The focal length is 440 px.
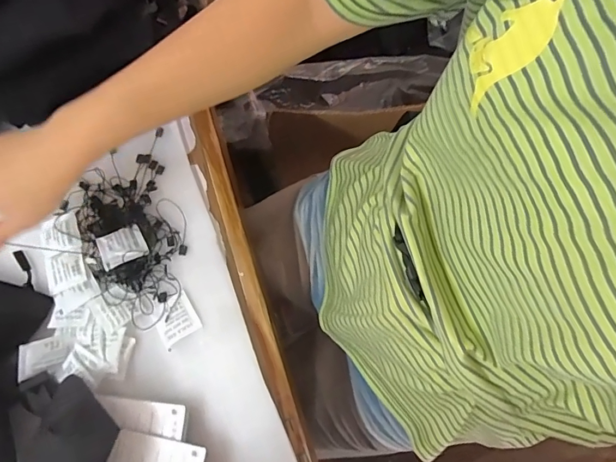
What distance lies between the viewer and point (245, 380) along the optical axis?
0.41 meters

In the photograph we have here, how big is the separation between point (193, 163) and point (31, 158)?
0.556ft

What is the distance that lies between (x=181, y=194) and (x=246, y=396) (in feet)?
0.70

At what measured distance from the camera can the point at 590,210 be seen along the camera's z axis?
0.710ft

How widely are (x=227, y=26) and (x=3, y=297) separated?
332 mm

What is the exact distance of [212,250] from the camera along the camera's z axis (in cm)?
44.5

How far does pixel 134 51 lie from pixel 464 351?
42.1 cm

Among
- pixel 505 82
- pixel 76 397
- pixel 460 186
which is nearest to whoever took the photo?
pixel 505 82

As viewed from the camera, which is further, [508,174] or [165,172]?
[165,172]

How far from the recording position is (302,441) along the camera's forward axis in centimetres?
40.1

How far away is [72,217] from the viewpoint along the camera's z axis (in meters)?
0.45

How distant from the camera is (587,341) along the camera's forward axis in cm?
22.9

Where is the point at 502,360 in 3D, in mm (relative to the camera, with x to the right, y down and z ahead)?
(133, 89, 300)

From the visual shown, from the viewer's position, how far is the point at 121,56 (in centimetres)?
44.5

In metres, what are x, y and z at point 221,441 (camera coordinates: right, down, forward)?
(-0.076, 0.184, 0.382)

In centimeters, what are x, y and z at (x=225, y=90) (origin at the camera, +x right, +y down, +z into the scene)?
(-6.8, -11.6, 36.3)

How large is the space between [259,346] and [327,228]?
146mm

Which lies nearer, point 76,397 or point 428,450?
point 76,397

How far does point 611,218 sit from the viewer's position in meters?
0.21

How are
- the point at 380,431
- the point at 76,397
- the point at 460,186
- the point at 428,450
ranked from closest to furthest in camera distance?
1. the point at 460,186
2. the point at 76,397
3. the point at 428,450
4. the point at 380,431

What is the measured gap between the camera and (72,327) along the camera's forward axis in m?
0.42

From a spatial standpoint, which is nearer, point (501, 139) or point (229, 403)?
point (501, 139)

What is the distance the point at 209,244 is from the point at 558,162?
1.054 ft
